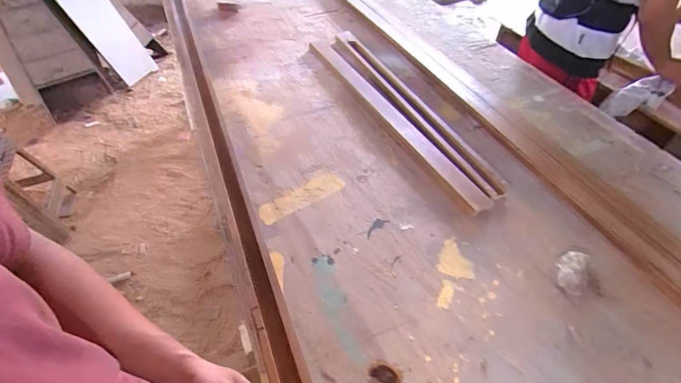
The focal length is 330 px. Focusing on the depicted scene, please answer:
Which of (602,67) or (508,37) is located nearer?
(602,67)

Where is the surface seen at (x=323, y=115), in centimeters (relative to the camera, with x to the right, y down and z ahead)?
(-5.3, -24.2, 105.6)

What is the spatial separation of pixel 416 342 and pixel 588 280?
0.385 m

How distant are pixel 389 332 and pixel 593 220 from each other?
569 mm

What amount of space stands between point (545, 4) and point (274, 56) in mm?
1015

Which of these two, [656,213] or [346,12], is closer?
[656,213]

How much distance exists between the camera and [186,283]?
4.905ft

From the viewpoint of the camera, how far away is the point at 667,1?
1040 mm

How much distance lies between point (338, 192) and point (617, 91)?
4.091 ft

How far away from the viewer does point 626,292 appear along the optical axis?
26.55 inches

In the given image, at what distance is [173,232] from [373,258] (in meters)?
1.296

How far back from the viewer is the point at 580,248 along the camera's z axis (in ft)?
2.451

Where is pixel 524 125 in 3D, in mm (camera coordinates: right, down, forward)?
(567, -203, 1023)

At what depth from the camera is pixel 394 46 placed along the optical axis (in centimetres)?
119.8

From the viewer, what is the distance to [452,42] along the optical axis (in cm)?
135.1

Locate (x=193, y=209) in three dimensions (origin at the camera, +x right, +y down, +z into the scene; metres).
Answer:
(-0.769, 0.092, 1.739)

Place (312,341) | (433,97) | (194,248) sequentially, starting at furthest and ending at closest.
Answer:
(194,248) → (433,97) → (312,341)

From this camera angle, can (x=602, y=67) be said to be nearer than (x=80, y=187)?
Yes

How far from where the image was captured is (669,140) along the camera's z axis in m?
1.277

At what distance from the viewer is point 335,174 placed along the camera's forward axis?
2.924 ft

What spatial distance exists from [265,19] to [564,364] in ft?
5.072

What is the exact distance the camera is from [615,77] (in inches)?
52.56

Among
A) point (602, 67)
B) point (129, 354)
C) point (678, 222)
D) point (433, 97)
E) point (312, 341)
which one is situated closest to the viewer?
point (129, 354)
